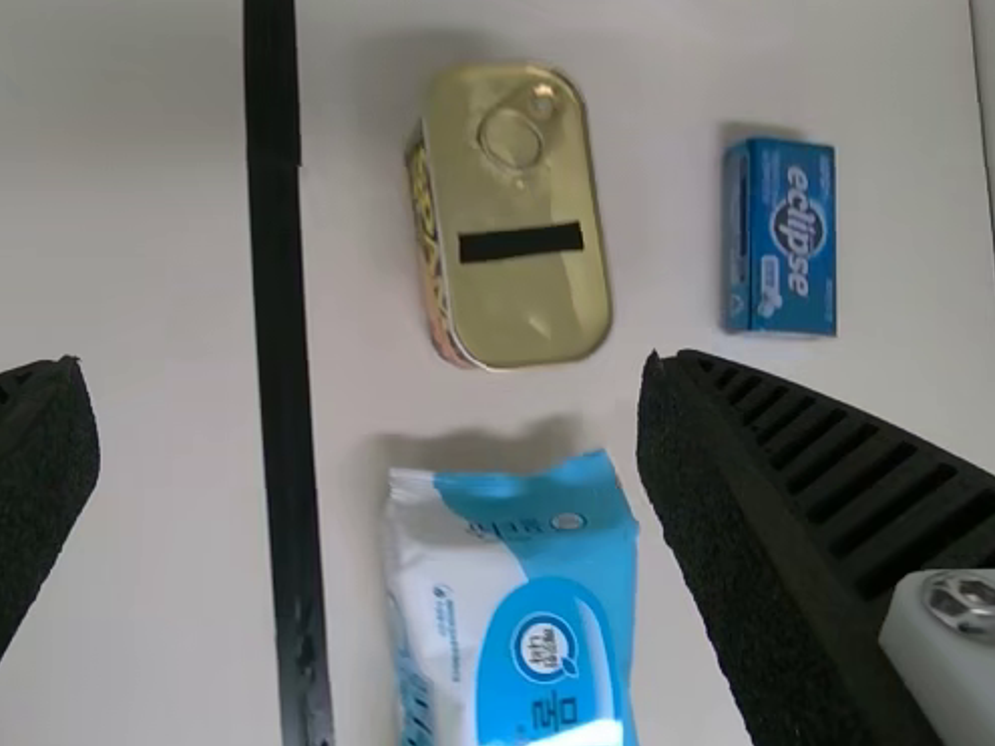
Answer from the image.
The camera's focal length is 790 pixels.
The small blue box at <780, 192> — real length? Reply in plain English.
The estimated length of the small blue box at <780, 192> is 7.6 centimetres.
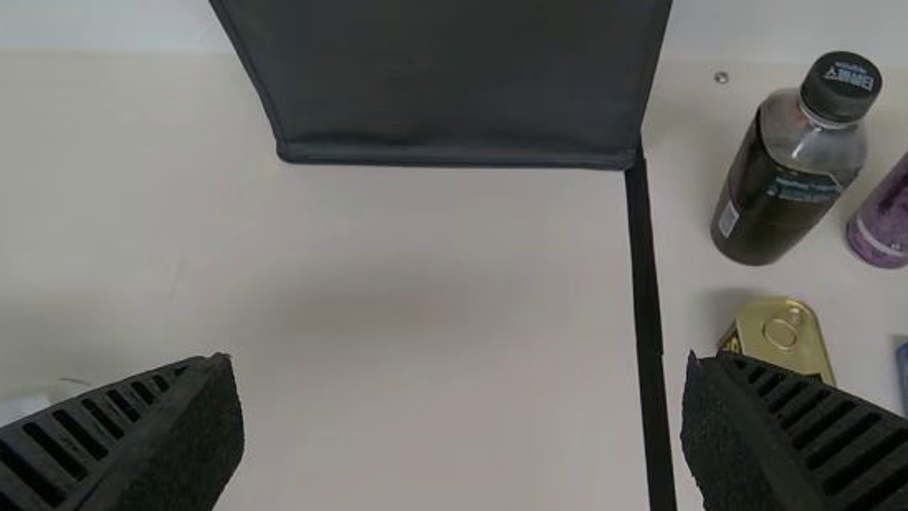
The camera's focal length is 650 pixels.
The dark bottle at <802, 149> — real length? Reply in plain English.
The estimated length of the dark bottle at <802, 149> is 16.0 centimetres.
